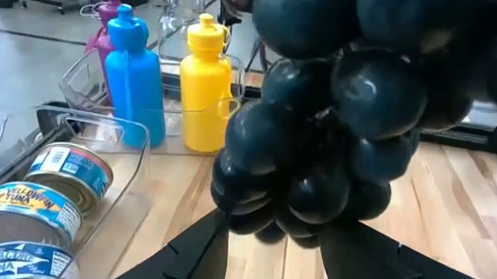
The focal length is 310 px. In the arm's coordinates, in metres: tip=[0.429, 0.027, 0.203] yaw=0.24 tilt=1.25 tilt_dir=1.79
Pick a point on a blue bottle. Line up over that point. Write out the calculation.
Blue bottle: at (136, 76)
Spot straight below the gripper: (275, 217)
Offset right in the picture ~ -0.152 m
Offset up in the picture ~ 0.313 m
Picture right, in the arm's axes = (cos(yaw), sin(yaw)) = (cos(0.24), sin(0.24)) = (0.971, 0.238)
Picture up, in the arm's axes = (-sin(yaw), cos(yaw)) = (-0.238, 0.971)
Move = offset right * picture right + offset up * picture up = -0.152 * (0.971, 0.238) + 0.313 * (-0.238, 0.971) = (-0.222, 0.268) m
New position = tip + move = (0.429, 0.027) + (-0.222, 0.268) = (0.207, 0.295) m
Distance to move = sqrt((-0.222)**2 + 0.268**2) = 0.348 m
Lined up already (within 0.02 m)? 0.348 >= 0.02, so no
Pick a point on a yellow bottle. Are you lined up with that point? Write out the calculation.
Yellow bottle: at (204, 81)
Spot straight below the gripper: (275, 217)
Offset right in the picture ~ -0.062 m
Offset up in the picture ~ 0.313 m
Picture right, in the arm's axes = (cos(yaw), sin(yaw)) = (cos(0.24), sin(0.24)) = (0.971, 0.238)
Picture up, in the arm's axes = (-sin(yaw), cos(yaw)) = (-0.238, 0.971)
Move = offset right * picture right + offset up * picture up = -0.062 * (0.971, 0.238) + 0.313 * (-0.238, 0.971) = (-0.135, 0.289) m
New position = tip + move = (0.429, 0.027) + (-0.135, 0.289) = (0.294, 0.316) m
Distance to move = sqrt((-0.135)**2 + 0.289**2) = 0.319 m
Lined up (within 0.02 m)? 0.319 >= 0.02, so no
